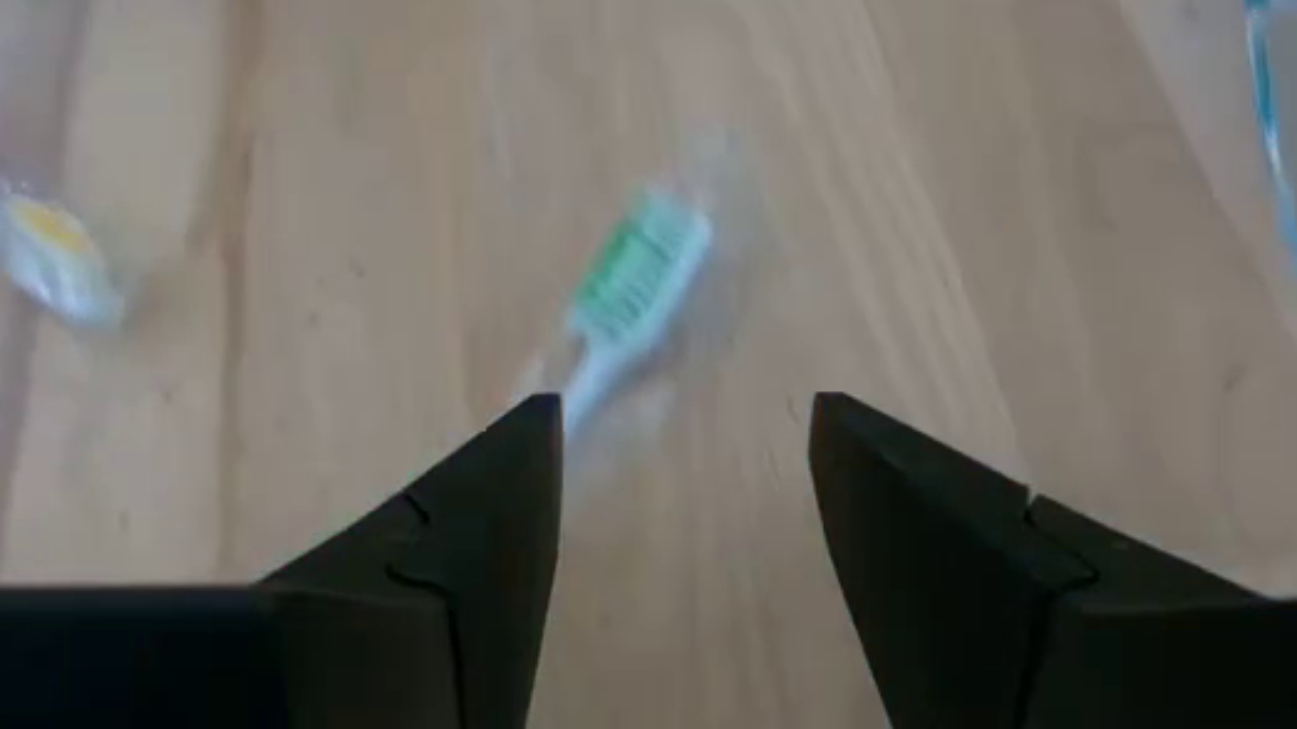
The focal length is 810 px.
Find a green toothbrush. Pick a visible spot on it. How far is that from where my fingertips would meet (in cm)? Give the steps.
Where the fingertips would meet: pixel (686, 424), depth ~ 10.9 cm
Green toothbrush: pixel (618, 296), depth ~ 14.4 cm
Ahead = object depth - fingertip depth = 14.4 - 10.9 = 3.5 cm
Right of the fingertips ~ -0.9 cm
Down from the fingertips ~ -1.7 cm
Straight-line distance = sqrt(ahead**2 + right**2 + down**2) = sqrt(3.5**2 + (-0.9)**2 + (-1.7)**2) = 4.0 cm
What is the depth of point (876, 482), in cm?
8.5
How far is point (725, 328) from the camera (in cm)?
14.8
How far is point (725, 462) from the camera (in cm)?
13.9
